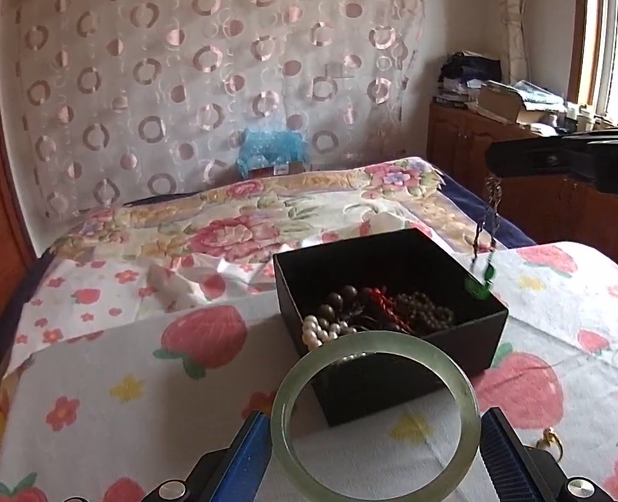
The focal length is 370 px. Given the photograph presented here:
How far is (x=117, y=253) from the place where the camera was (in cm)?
101.7

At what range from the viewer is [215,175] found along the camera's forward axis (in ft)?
6.654

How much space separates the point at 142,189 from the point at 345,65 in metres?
1.285

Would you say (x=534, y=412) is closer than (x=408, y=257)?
Yes

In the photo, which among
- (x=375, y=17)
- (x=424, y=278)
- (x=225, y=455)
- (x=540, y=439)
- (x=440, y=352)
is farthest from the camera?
(x=375, y=17)

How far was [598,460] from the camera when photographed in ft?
0.507

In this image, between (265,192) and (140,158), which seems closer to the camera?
(265,192)

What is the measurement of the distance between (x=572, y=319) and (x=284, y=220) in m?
0.936

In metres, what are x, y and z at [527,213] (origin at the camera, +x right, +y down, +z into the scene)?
(0.988, -0.210, 1.507)

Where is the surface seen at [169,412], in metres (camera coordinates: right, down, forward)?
(-0.101, 0.106, 0.229)

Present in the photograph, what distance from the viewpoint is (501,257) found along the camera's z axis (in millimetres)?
375

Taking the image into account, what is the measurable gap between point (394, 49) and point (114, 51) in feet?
4.948

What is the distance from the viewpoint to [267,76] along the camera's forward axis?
1865 mm

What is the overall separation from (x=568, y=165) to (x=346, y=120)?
2063 mm

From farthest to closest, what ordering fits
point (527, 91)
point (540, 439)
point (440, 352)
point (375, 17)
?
point (375, 17) → point (527, 91) → point (540, 439) → point (440, 352)

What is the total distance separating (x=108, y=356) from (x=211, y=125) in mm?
1827

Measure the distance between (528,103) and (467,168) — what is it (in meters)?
0.567

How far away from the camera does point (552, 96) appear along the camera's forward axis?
1.440 m

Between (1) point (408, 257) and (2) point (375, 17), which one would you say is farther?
(2) point (375, 17)

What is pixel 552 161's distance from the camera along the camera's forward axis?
0.129 m

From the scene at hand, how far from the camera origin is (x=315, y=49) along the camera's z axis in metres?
1.835

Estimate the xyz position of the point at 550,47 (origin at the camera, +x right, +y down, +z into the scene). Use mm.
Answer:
(1228, -1219, 1526)

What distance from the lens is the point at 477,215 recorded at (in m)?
1.116
